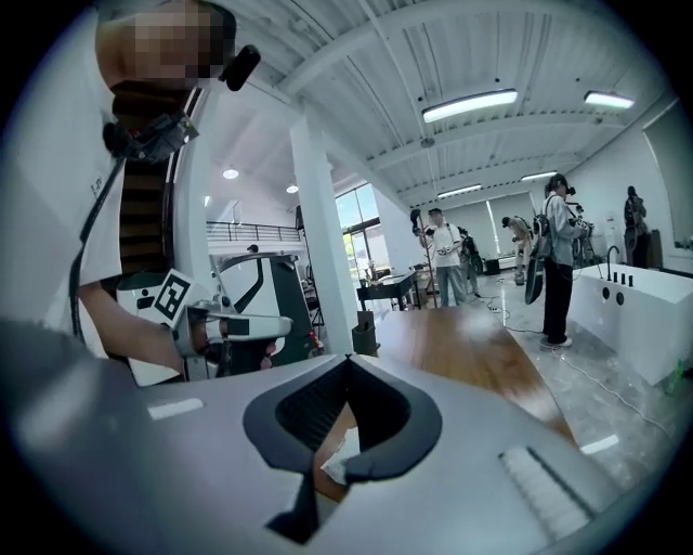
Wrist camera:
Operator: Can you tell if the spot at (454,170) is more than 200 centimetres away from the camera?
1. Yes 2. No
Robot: 1
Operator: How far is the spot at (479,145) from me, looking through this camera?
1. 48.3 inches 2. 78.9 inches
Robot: 2
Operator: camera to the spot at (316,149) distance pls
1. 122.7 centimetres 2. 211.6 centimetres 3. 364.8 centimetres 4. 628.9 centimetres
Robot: 1
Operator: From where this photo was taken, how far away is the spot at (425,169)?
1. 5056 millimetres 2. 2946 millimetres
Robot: 2
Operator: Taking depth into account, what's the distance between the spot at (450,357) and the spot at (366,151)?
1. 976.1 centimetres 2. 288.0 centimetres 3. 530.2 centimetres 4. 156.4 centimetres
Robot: 2
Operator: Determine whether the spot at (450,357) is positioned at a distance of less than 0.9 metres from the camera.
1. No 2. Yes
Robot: 2
